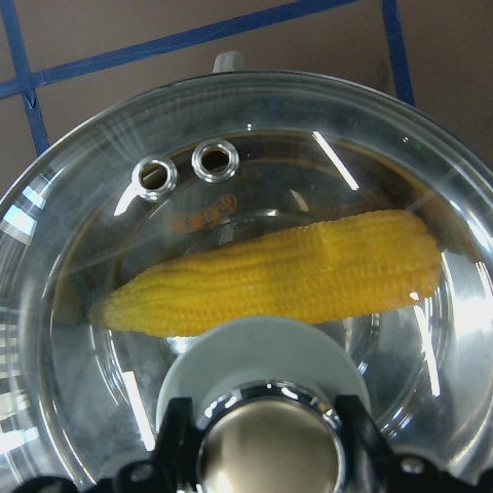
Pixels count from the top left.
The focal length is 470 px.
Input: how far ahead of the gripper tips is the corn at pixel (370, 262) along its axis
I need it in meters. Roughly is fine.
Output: 0.07 m
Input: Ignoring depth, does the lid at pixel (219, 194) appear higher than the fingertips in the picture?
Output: yes
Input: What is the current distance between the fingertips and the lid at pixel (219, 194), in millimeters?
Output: 133 mm
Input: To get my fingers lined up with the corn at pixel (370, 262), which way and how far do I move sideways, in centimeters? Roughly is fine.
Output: 5 cm to the right
